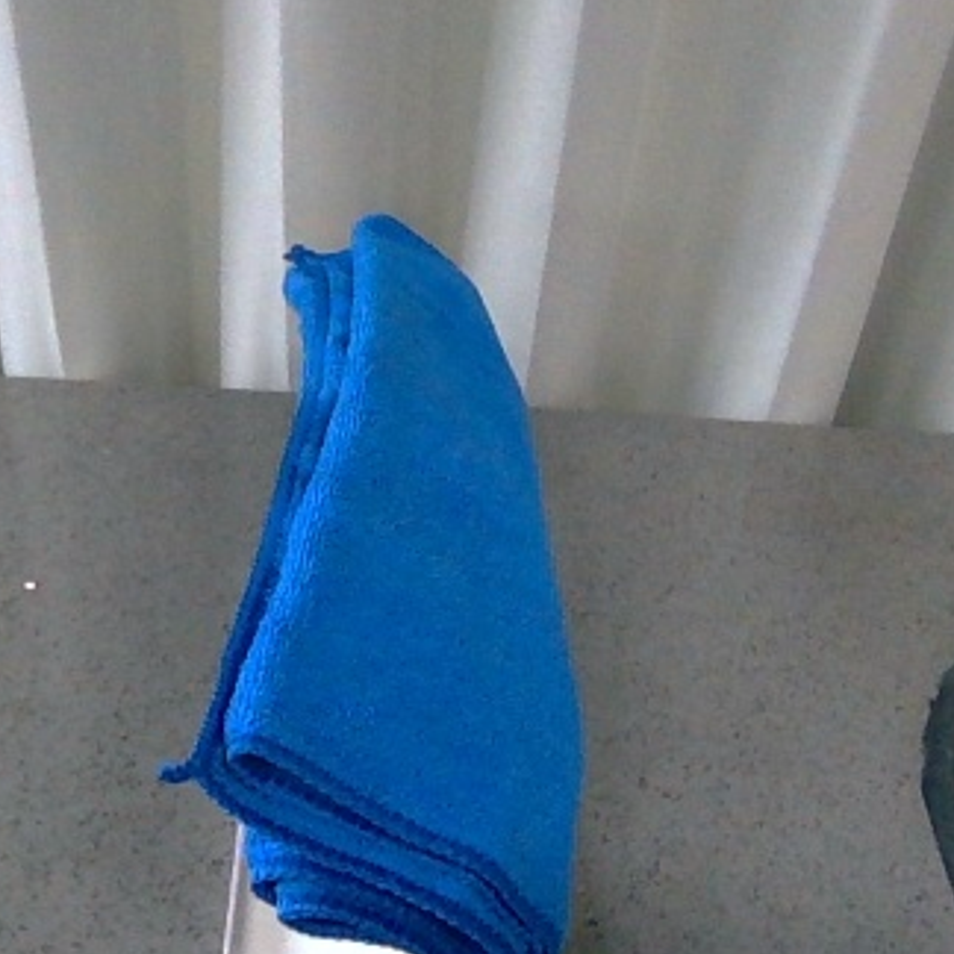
The approach-axis offset between the TCP and the towel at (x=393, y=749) is 5.4in.
